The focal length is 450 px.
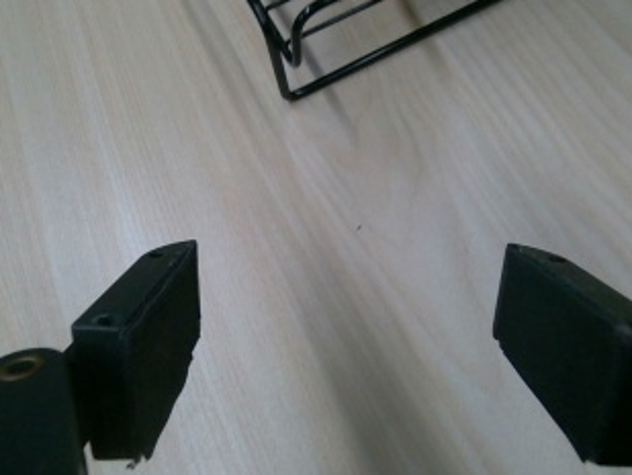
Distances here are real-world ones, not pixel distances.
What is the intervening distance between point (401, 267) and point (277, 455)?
7.7 cm

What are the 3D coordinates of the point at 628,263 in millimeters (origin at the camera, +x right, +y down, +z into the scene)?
(109, 9, 157)

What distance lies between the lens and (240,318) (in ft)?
0.53

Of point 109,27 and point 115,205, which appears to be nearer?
point 115,205

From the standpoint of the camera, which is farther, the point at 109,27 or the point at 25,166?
the point at 109,27

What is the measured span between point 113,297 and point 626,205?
0.17 m

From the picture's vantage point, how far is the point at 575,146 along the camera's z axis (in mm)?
172

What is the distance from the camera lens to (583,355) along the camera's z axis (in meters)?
0.07

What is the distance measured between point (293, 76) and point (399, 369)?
127 millimetres

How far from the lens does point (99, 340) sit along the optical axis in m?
0.07

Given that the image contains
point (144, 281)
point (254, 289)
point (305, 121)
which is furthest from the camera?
point (305, 121)

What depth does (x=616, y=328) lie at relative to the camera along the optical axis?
0.222 ft

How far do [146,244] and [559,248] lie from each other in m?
0.15

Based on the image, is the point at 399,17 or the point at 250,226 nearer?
the point at 250,226

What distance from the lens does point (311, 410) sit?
150 mm

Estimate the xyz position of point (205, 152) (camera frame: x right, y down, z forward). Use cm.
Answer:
(-4.6, -3.6, 18.5)

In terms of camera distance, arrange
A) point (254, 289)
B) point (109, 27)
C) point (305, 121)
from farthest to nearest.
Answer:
point (109, 27), point (305, 121), point (254, 289)

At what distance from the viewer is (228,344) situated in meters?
0.16

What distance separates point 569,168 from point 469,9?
0.08 metres

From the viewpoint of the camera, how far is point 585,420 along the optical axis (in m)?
0.07

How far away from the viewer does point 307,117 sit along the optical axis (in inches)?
7.30

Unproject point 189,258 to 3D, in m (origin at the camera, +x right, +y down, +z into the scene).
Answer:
(-0.027, 0.005, 0.094)

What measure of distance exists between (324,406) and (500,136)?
122mm
